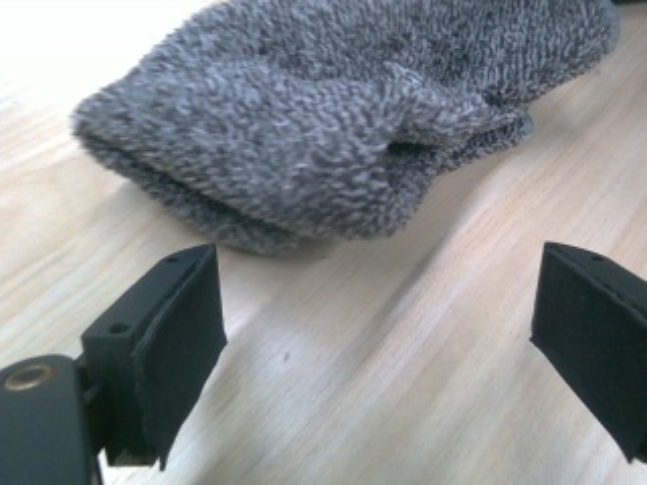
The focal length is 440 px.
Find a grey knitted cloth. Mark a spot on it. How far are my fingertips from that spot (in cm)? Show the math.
Where the fingertips would meet: at (373, 272), depth ≈ 11.4 cm
Grey knitted cloth: at (286, 124), depth ≈ 10.2 cm
Forward = object depth − fingertip depth = 10.2 − 11.4 = -1.2 cm
Right of the fingertips ≈ -2.1 cm
Down from the fingertips ≈ -3.5 cm
Straight-line distance = √(forward² + right² + down²) = √((-1.2)² + (-2.1)² + (-3.5)²) = 4.3 cm
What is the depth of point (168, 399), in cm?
7.1
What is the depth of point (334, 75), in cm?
12.6
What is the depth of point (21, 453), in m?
0.049
